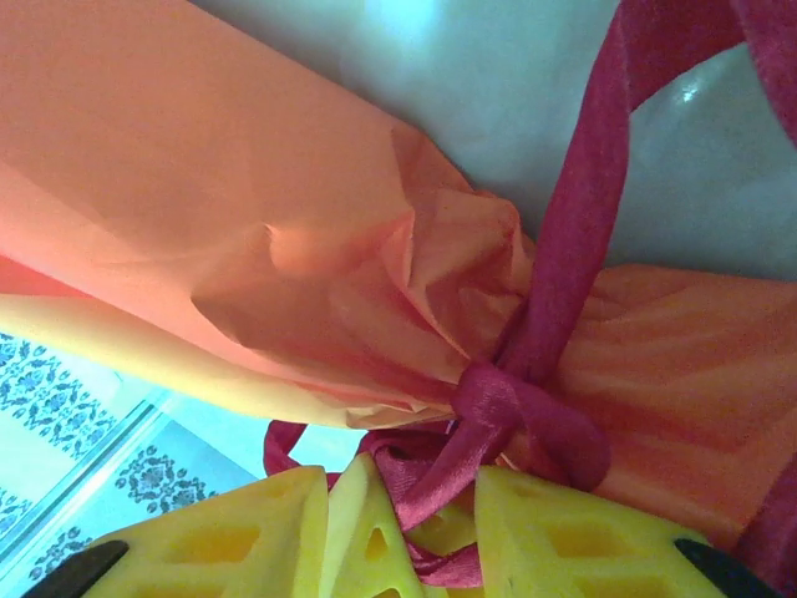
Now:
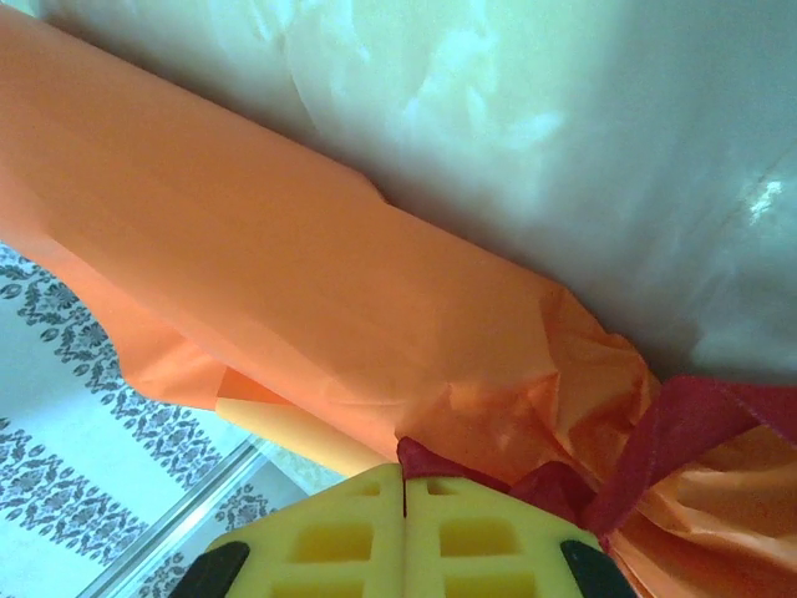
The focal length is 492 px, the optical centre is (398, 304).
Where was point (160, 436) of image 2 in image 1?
[32, 403]
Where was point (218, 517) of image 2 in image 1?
[119, 484]
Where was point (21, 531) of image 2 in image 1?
out of view
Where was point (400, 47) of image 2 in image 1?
out of view
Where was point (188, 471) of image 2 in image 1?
[76, 439]
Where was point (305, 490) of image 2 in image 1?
[215, 447]
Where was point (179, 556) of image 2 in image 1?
[76, 530]
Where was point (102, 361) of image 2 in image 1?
out of view
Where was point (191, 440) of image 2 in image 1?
[75, 404]
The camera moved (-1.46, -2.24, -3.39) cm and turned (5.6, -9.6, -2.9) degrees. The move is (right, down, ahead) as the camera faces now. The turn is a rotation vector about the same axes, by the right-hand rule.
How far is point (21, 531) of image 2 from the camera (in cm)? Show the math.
In image 1: out of view, so can't triangulate
Estimated depth ≈ 52.9 cm
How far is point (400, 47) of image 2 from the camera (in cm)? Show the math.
In image 1: out of view, so can't triangulate
Estimated depth ≈ 12.8 cm
